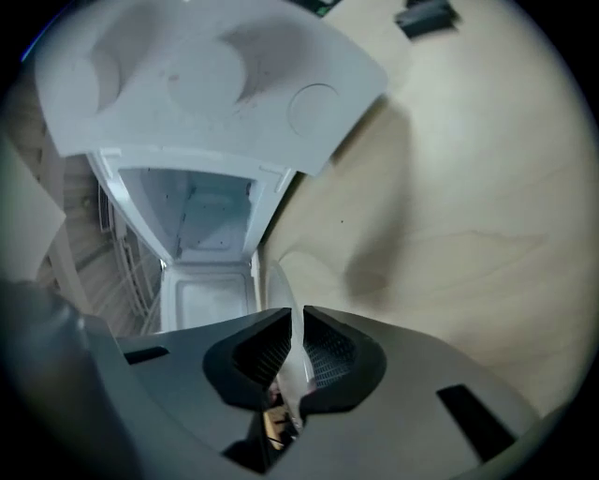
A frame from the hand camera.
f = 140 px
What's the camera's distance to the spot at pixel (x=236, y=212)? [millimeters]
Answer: About 449 millimeters.
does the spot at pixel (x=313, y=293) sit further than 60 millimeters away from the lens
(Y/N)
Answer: Y.
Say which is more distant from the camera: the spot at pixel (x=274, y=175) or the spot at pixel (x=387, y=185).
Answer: The spot at pixel (x=274, y=175).
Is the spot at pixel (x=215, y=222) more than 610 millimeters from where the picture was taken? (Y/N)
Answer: N.
